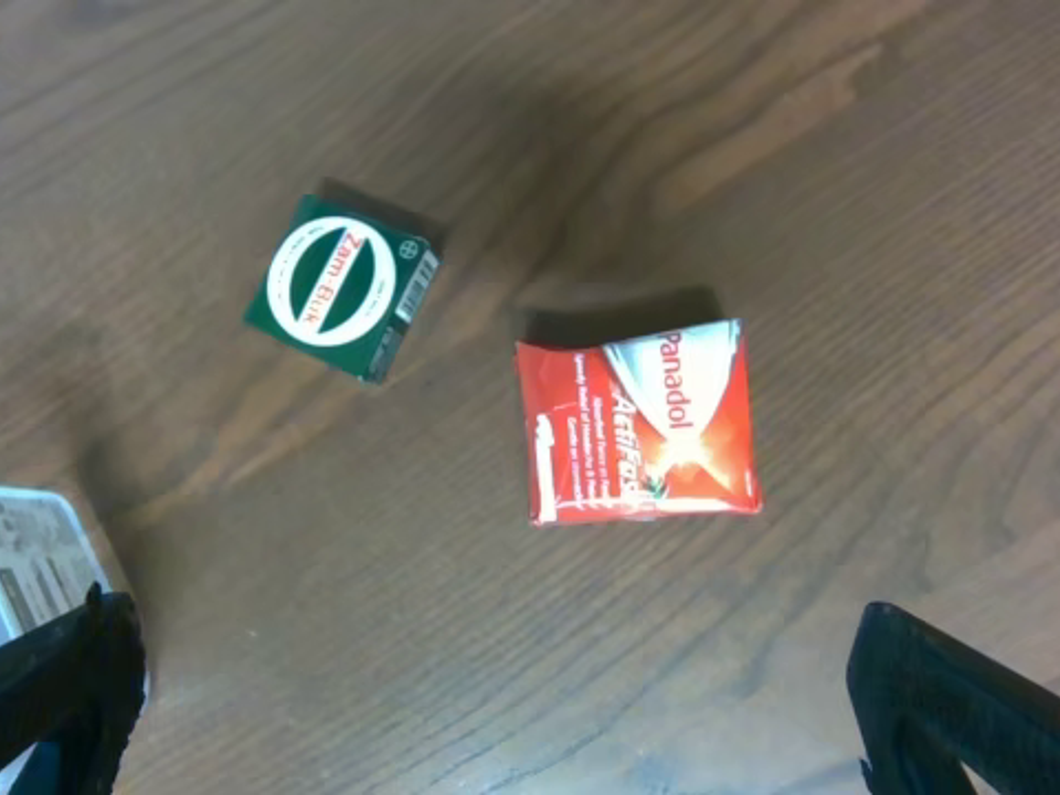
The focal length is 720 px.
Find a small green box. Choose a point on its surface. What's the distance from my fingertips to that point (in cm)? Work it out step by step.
Where the fingertips would meet: at (493, 657), depth: about 9.5 cm
Small green box: at (352, 272), depth: about 29.7 cm
Ahead = object depth - fingertip depth = 29.7 - 9.5 = 20.2 cm
Right of the fingertips: about -5.9 cm
Down from the fingertips: about -8.5 cm
Distance = sqrt(ahead^2 + right^2 + down^2) = sqrt(20.2^2 + (-5.9)^2 + (-8.5)^2) = 22.7 cm
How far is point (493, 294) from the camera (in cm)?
31.3
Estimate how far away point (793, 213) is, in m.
0.298
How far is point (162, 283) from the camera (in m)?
0.341
